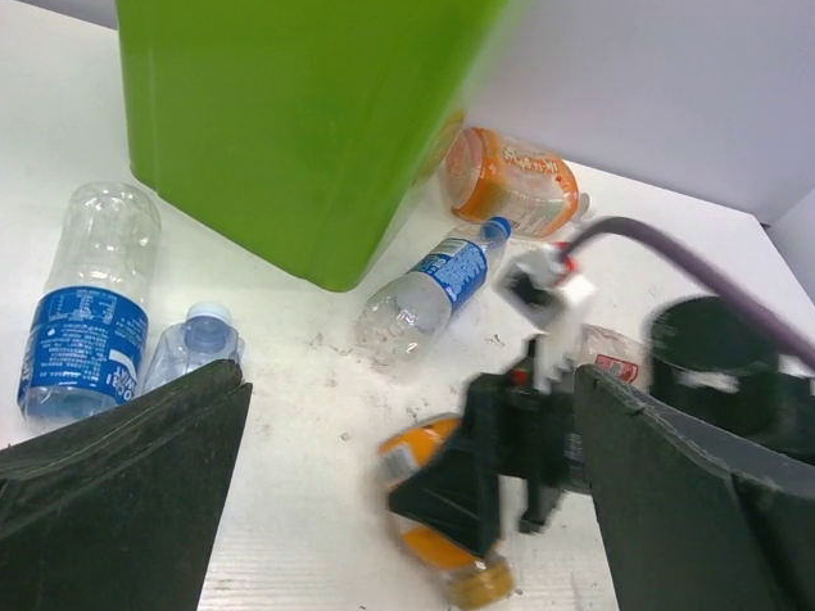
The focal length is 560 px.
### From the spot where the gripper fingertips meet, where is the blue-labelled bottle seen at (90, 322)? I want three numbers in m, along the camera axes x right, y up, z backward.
(-0.197, 0.009, -0.182)

